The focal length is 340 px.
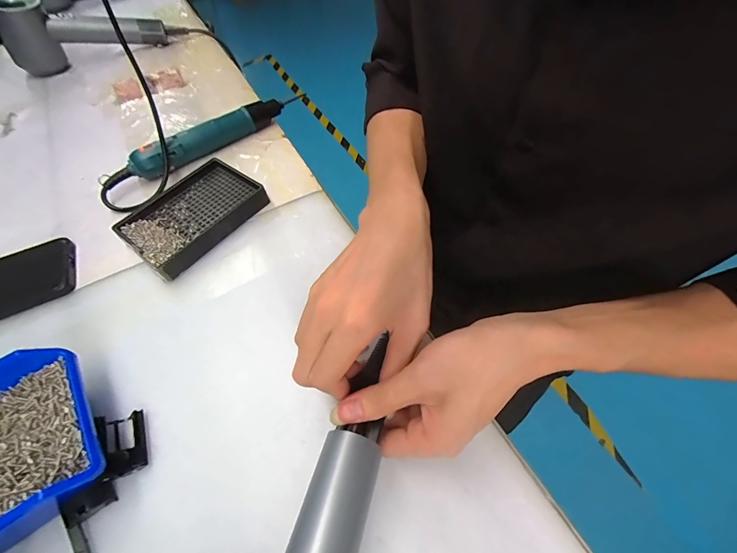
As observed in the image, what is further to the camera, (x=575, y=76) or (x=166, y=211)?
(x=166, y=211)

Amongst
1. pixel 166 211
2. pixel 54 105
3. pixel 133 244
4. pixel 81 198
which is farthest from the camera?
pixel 54 105

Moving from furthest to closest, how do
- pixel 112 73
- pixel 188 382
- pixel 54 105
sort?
pixel 112 73 → pixel 54 105 → pixel 188 382

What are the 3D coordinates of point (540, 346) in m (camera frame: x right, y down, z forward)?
(0.104, 0.042, 0.203)

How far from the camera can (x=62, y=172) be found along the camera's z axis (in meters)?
0.464

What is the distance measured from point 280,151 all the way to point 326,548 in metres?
0.422

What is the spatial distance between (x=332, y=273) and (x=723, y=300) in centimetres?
26.6

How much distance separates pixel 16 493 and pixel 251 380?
0.487 ft

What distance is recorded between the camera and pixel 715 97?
15.5 cm

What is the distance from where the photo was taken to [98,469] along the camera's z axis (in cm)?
21.5

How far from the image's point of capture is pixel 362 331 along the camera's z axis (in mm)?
192

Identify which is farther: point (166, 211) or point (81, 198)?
point (81, 198)

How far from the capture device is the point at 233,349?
0.991 ft

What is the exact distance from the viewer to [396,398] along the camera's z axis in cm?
20.7

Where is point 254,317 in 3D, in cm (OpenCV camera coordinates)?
(-10.8, 3.9, 31.7)

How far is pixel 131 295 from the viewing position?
0.333m

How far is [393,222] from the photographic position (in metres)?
0.227

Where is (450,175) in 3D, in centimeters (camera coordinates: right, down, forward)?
(7.9, -9.8, 32.6)

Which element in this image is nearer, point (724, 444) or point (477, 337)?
point (477, 337)

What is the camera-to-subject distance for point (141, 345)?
0.304 m

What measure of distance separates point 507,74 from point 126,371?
0.369 metres

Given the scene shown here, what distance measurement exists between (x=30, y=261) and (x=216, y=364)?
0.868 feet

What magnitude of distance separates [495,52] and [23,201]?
56.8 cm
